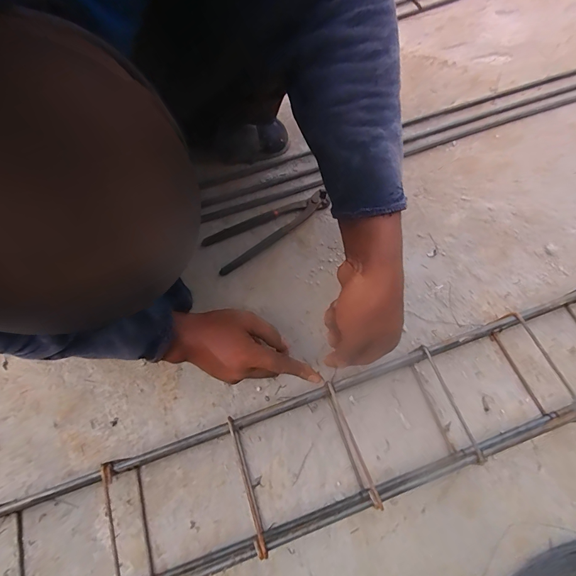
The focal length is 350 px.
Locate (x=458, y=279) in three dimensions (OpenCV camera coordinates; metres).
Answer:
(0.267, -0.013, 0.554)

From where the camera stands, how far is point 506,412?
1.565 ft

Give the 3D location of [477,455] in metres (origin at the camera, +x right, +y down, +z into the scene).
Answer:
(0.215, 0.190, 0.401)

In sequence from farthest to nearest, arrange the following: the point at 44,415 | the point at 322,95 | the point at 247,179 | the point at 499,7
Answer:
the point at 499,7
the point at 247,179
the point at 44,415
the point at 322,95

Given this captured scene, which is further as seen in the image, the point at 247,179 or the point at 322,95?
the point at 247,179

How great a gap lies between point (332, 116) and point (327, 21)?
0.068 metres

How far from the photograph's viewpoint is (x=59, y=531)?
433 mm

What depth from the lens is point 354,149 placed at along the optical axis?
0.998 ft

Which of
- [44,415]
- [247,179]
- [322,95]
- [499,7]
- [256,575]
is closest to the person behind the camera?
[322,95]

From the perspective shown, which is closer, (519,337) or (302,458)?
(302,458)

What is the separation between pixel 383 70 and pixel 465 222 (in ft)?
1.254

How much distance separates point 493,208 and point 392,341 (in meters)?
0.395

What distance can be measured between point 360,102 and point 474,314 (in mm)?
374

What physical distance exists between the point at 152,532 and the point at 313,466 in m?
0.211

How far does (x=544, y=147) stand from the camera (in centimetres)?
65.8

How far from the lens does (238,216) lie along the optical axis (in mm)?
610

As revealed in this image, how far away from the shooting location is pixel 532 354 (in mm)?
505

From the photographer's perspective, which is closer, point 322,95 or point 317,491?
point 322,95

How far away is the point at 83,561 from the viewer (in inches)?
16.56

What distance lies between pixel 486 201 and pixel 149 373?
0.613m

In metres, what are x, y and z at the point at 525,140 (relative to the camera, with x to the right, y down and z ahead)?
(0.447, -0.278, 0.666)

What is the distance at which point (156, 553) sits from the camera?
423mm

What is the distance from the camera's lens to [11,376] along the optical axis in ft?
1.670
